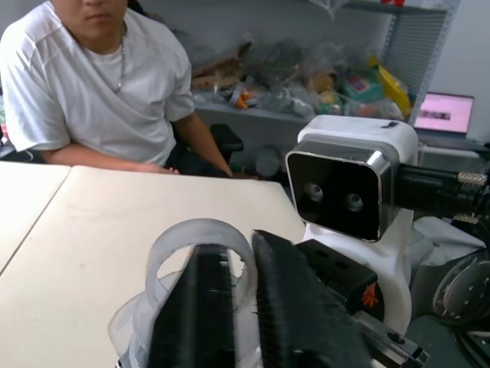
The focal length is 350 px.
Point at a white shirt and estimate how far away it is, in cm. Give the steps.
Location: (59, 85)
Endpoints: (1, 72), (189, 92)
Size in pixels = √((189 - 1)² + (92 - 72)²) = 189 px
Real size ≈ 45.1 cm
Distance from the camera = focal length · real size / size in pixels = 350 · 45.1 / 189 = 83.5 cm
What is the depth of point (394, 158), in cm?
13.1
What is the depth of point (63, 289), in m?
0.36
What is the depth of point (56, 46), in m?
0.77
